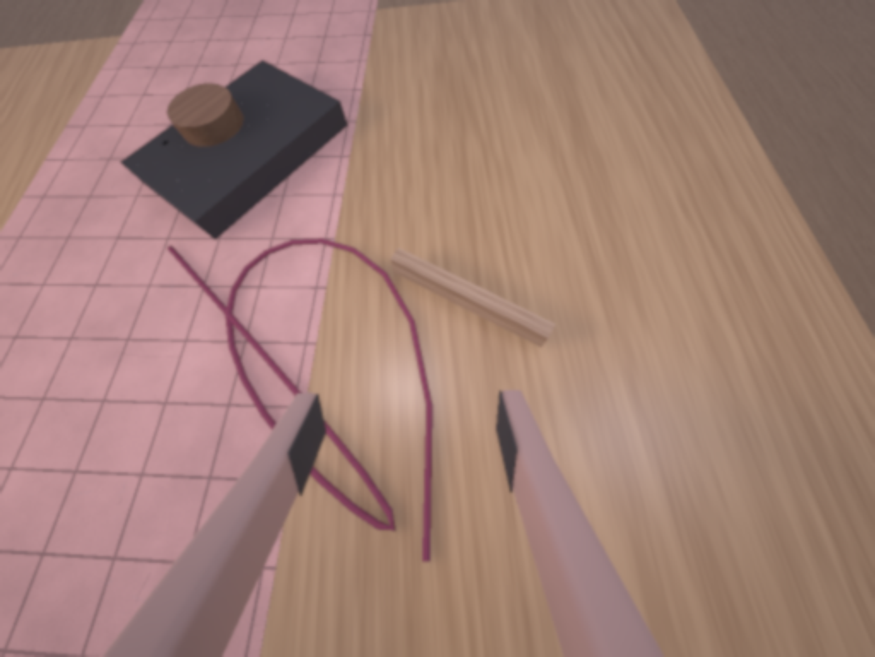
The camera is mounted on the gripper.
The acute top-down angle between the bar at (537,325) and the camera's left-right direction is 31°.
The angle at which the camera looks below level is 68°.
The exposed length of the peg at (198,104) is 1.5 cm.
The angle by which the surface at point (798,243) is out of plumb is 90°.
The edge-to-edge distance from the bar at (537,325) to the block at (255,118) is 11.6 cm.
